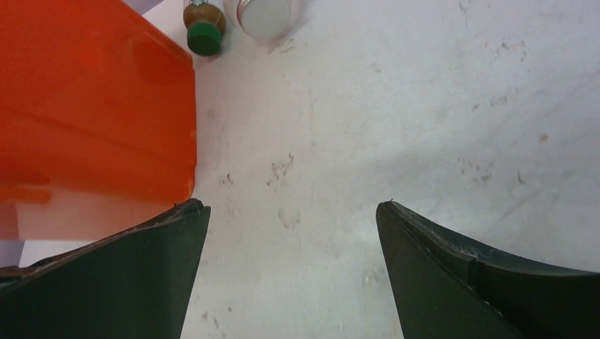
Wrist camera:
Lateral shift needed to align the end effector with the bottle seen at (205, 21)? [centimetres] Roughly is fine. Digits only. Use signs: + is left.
11

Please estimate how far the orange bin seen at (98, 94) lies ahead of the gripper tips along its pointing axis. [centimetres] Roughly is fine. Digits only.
15

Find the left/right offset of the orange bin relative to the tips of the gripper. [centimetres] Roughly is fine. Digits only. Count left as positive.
18

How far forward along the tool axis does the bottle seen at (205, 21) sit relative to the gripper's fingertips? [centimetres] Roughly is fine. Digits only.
29

